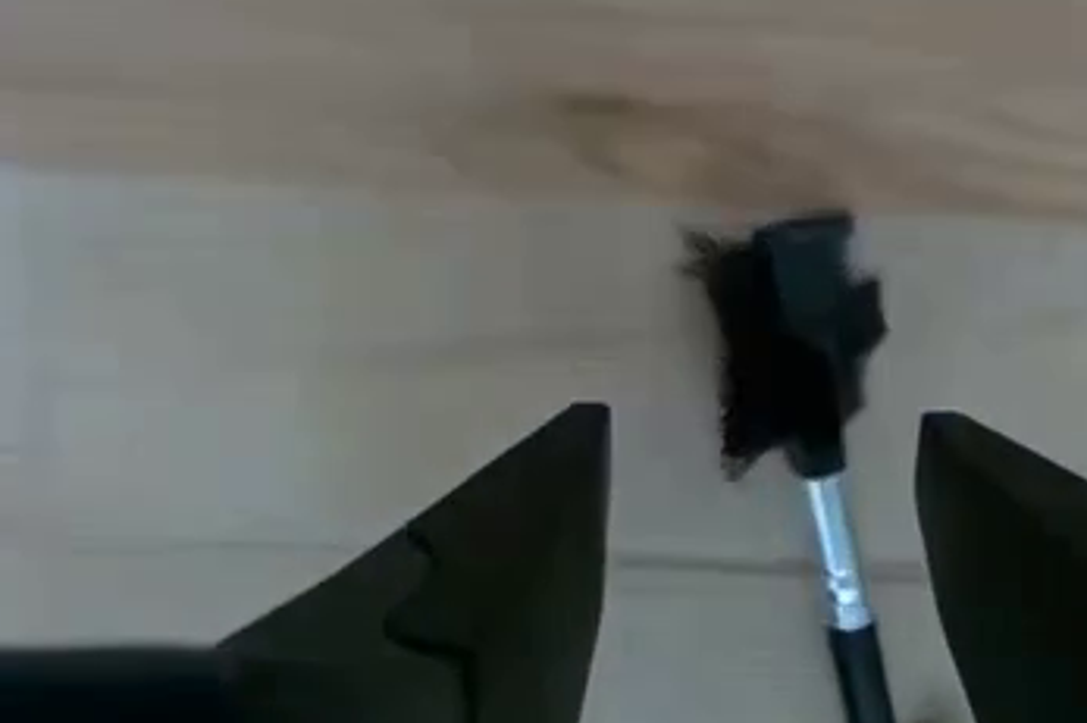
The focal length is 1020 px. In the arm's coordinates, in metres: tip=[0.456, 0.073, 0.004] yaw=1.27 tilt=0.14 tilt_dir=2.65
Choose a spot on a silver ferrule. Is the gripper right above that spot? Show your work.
Silver ferrule: pixel (828, 489)
Going straight down, the gripper lands at: (757, 405)
Error right in the picture ≈ 0.010 m
Error up in the picture ≈ -0.012 m
Picture right, in the arm's axes = (cos(yaw), sin(yaw)) = (cos(1.27), sin(1.27)) = (0.296, 0.955)
Picture up, in the arm's axes = (-sin(yaw), cos(yaw)) = (-0.955, 0.296)
Move = error right × picture right + error up × picture up = 0.010 × (0.296, 0.955) + (-0.012) × (-0.955, 0.296) = (0.014, 0.006) m
Target = tip + move = (0.456, 0.073) + (0.014, 0.006) = (0.470, 0.079) m
Distance to move = √(0.014² + 0.006²) = 0.015 m
Lined up (within 0.02 m)? 0.015 < 0.02, so yes
